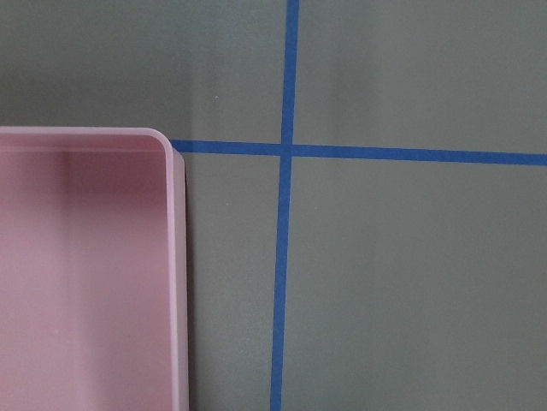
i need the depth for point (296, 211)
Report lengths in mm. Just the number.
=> 347
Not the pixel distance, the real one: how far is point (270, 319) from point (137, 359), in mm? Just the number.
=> 122
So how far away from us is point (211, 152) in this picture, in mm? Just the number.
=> 336
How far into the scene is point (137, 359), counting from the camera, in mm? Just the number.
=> 347
